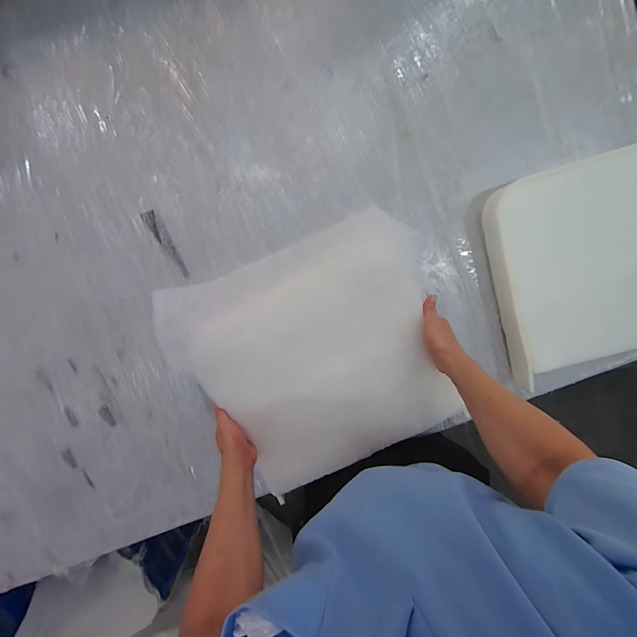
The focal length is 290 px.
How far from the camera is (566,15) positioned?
58.7 centimetres

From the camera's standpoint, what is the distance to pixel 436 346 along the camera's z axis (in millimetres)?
537

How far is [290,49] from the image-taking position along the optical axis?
0.592 meters

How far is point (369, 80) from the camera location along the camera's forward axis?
0.597 m

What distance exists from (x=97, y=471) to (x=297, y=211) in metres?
0.755

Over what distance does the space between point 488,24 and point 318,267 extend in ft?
1.955

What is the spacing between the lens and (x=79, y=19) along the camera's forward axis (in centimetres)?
57.5

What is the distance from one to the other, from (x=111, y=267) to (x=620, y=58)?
1153 millimetres

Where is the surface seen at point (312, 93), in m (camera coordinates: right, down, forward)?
(-0.013, -0.458, 0.595)

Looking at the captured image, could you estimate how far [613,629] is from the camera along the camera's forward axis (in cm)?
15.9

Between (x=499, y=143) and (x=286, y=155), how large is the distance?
1.461 feet

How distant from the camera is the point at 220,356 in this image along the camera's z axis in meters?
0.564

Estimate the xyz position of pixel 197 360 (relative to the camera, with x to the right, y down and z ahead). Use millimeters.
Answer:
(-236, 82, 567)

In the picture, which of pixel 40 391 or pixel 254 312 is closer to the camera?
pixel 254 312

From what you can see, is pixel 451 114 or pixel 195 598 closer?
pixel 195 598

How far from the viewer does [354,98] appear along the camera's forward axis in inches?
23.61

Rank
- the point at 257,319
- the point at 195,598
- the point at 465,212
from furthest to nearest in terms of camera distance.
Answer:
the point at 465,212, the point at 257,319, the point at 195,598

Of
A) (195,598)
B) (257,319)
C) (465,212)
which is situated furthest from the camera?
(465,212)

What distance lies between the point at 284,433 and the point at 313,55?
2.521 ft

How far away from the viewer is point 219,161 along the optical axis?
1.992 feet

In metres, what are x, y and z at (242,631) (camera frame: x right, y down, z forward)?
(-0.058, 0.238, 0.222)

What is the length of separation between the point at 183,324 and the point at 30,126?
51.4 centimetres

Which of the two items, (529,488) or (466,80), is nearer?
(529,488)
